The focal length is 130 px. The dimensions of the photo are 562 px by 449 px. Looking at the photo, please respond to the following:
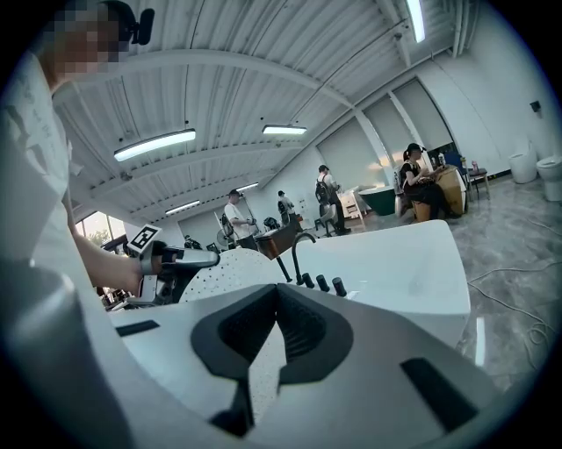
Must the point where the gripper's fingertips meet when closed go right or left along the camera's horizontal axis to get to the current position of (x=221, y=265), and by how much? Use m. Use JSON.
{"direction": "left", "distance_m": 0.102}

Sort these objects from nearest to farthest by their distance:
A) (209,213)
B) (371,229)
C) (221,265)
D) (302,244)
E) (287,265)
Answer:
(221,265)
(287,265)
(302,244)
(371,229)
(209,213)

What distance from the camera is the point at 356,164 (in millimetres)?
3197

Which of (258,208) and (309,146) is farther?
(258,208)

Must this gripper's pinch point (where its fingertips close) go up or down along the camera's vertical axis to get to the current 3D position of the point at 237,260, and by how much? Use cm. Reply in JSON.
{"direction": "down", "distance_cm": 2.4}

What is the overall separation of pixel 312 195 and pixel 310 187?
0.287m

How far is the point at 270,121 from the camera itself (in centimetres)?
250.1

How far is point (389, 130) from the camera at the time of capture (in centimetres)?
223.6

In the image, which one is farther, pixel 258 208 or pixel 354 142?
pixel 258 208

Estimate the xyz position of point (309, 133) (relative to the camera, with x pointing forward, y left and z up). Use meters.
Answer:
(3.652, -0.926, 2.711)

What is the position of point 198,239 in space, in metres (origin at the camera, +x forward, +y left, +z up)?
(4.499, 3.026, -0.722)

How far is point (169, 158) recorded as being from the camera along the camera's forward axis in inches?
79.57

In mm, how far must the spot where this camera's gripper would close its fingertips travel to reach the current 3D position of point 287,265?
1107

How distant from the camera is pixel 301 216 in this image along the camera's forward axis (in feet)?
16.832

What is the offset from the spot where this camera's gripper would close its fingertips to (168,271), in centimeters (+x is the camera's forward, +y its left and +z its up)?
(8.8, 20.0, -4.1)

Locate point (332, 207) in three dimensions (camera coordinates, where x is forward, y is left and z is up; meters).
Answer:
(2.211, -0.914, 0.231)

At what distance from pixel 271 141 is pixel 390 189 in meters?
3.160

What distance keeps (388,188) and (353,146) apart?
153.2 centimetres

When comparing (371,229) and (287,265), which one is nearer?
(287,265)

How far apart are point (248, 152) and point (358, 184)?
3.089 meters

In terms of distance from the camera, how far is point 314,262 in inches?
38.48

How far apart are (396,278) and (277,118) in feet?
10.727

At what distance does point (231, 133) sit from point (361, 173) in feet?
11.063

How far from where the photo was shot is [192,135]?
60.53 inches

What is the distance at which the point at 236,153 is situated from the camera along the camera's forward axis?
283.6cm

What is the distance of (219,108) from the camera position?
63.64 inches

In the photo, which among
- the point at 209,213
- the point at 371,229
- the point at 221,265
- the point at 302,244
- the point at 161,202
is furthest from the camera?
the point at 209,213
